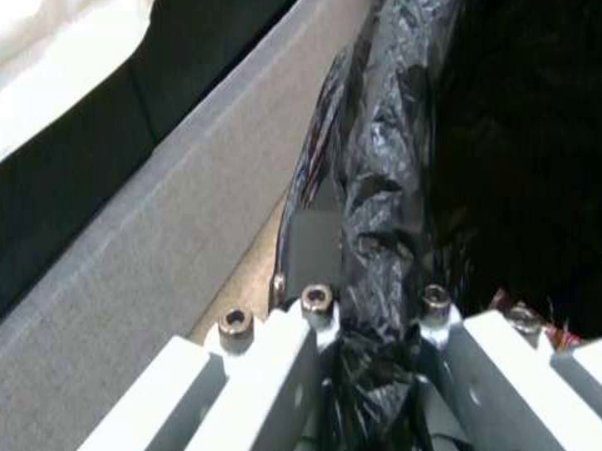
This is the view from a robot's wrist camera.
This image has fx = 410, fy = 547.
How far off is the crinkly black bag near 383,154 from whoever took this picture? About 104mm
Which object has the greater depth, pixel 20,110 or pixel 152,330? Pixel 152,330
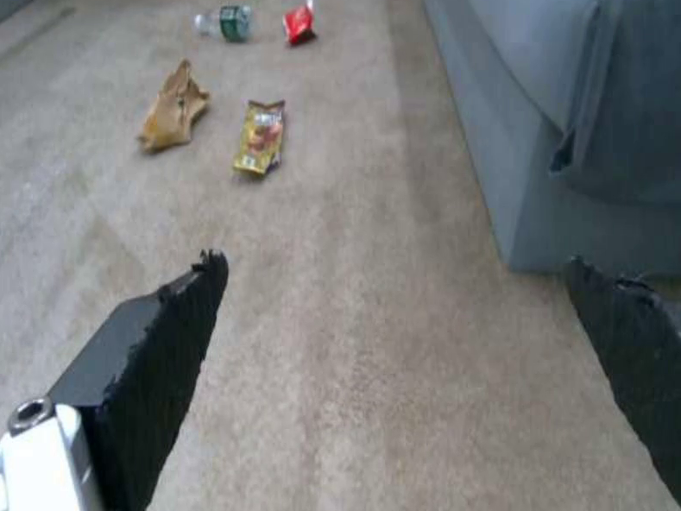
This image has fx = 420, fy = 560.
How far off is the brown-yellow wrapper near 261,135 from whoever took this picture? About 809mm
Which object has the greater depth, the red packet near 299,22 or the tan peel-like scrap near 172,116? The red packet
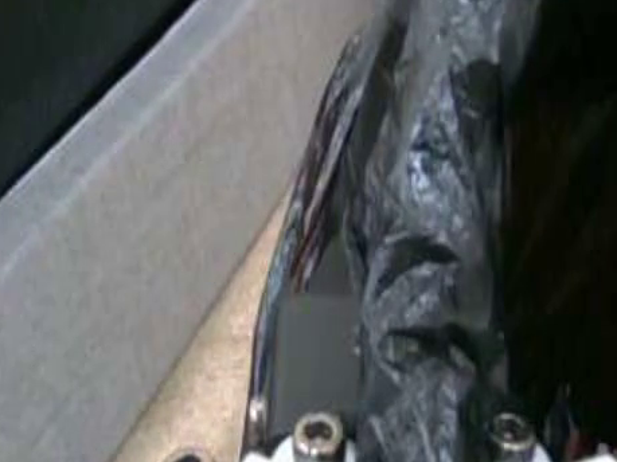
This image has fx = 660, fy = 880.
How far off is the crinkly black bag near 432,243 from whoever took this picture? About 104mm
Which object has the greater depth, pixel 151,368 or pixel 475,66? Pixel 151,368
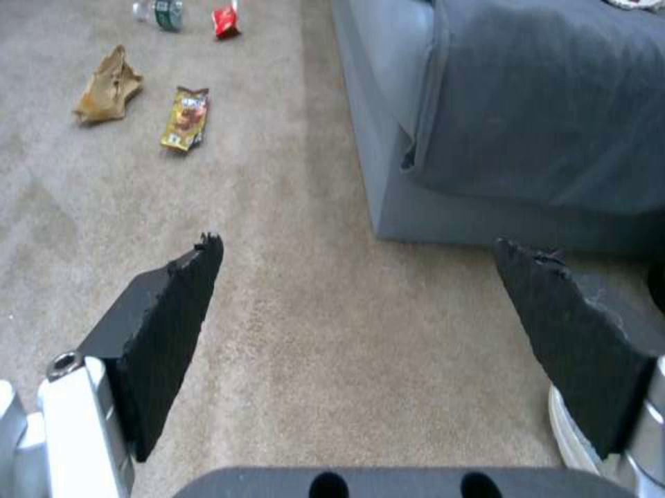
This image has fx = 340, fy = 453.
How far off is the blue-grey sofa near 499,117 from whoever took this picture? About 424mm
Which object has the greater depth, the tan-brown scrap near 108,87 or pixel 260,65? Pixel 260,65
